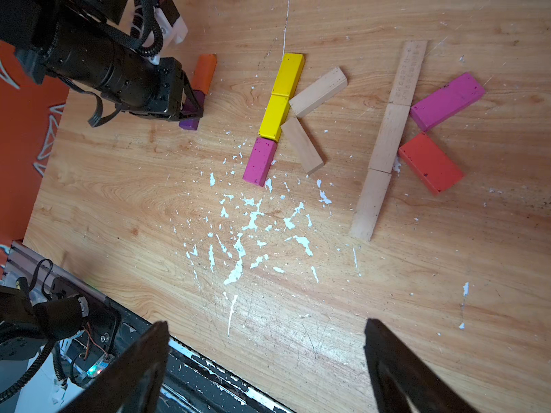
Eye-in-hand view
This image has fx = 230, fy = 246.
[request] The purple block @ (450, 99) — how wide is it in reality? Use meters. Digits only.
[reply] 0.030
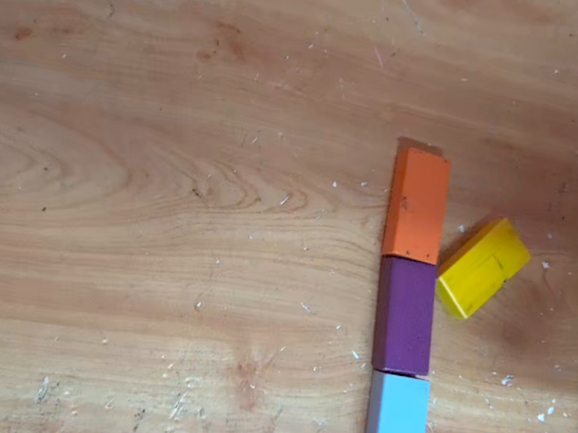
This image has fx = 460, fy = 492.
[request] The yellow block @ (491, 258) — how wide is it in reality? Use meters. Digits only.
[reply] 0.033
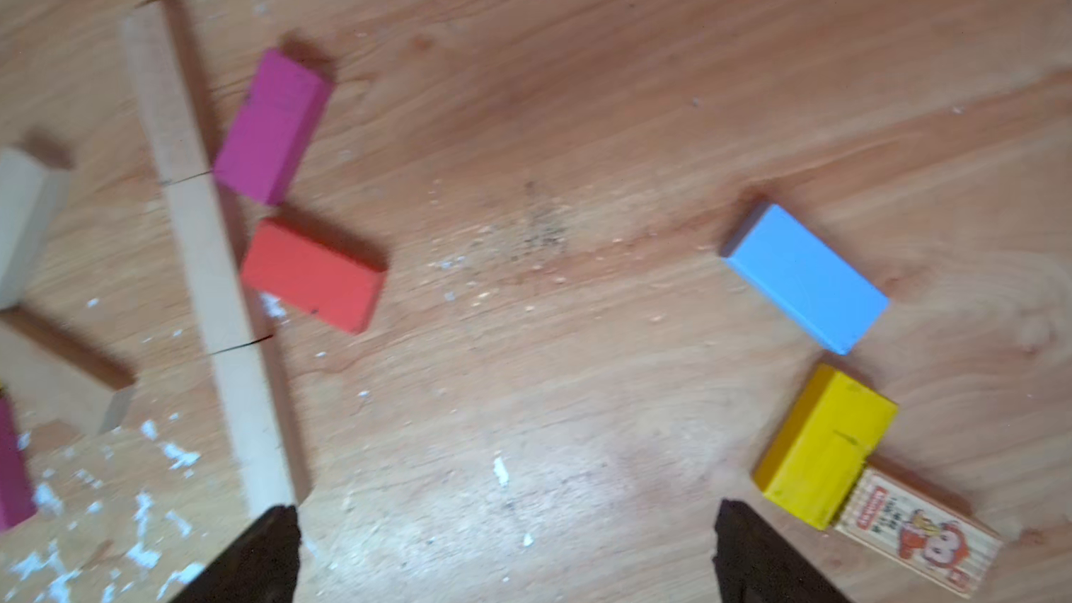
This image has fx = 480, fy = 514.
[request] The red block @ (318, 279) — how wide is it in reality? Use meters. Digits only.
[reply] 0.029
